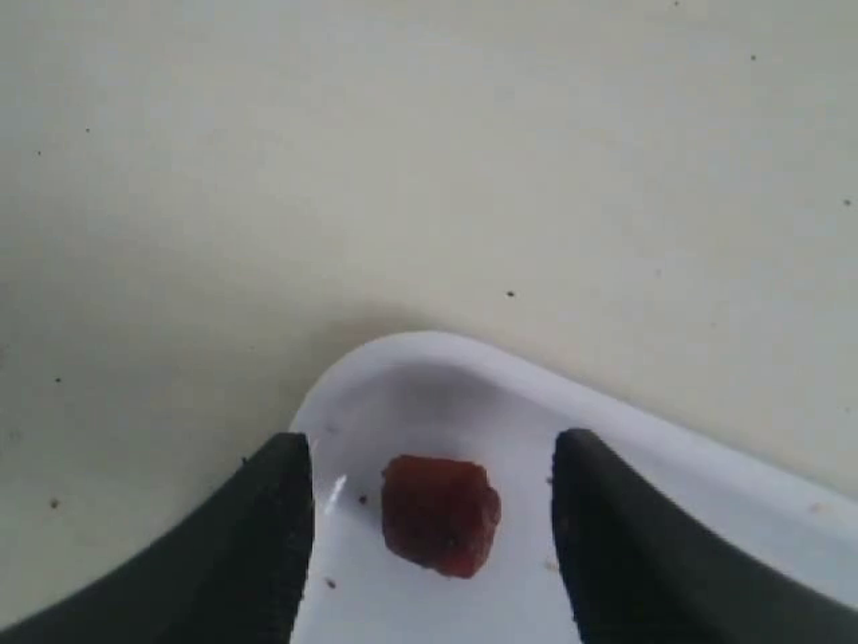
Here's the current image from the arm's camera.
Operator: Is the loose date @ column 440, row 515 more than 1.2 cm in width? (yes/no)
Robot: yes
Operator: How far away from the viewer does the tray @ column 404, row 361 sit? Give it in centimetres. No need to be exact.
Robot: Estimated at 15 cm.
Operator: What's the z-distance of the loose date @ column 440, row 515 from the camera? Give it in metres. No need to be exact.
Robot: It's roughly 0.13 m from the lens.
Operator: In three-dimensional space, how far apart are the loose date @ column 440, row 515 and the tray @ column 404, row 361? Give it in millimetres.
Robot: About 35 mm.
